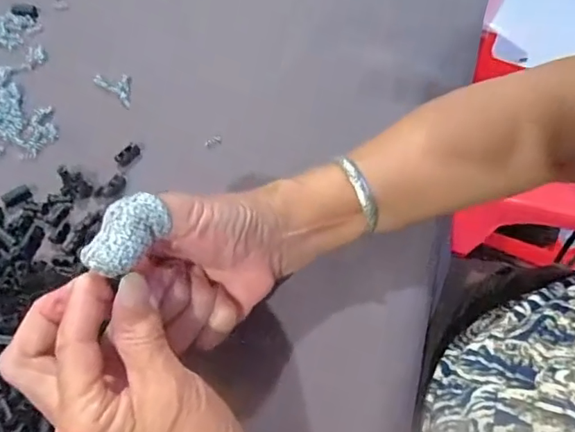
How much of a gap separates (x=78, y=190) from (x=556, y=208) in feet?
1.20

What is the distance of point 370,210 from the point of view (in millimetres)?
311

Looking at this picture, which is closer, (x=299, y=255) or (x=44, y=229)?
(x=299, y=255)

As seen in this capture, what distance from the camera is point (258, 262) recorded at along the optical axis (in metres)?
0.28

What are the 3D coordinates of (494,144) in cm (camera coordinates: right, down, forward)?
(12.8, -4.4, 31.6)

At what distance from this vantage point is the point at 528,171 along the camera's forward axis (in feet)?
1.06

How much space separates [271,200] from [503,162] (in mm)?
148

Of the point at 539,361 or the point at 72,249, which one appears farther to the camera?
the point at 72,249

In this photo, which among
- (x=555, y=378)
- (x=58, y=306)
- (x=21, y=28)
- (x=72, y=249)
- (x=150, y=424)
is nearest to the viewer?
(x=150, y=424)

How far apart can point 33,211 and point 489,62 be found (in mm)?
732

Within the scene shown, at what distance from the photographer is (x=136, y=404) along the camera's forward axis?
22.0cm

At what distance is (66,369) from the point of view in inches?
8.49

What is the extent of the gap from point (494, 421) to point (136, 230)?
233mm

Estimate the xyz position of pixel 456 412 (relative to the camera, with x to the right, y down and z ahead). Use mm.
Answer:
(110, 129, 336)

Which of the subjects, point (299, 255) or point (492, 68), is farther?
point (492, 68)

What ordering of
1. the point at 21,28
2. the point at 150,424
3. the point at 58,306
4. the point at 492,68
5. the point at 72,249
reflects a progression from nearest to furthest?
1. the point at 150,424
2. the point at 58,306
3. the point at 72,249
4. the point at 21,28
5. the point at 492,68

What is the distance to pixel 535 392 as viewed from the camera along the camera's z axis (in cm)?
29.1

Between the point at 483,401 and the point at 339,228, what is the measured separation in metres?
0.14

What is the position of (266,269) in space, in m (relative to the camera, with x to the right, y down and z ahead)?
(-0.012, 0.030, 0.289)

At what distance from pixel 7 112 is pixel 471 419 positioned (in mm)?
388

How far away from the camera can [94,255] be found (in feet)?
0.71

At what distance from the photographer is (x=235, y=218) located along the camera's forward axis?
0.863 ft

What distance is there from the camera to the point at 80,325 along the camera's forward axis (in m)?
0.22
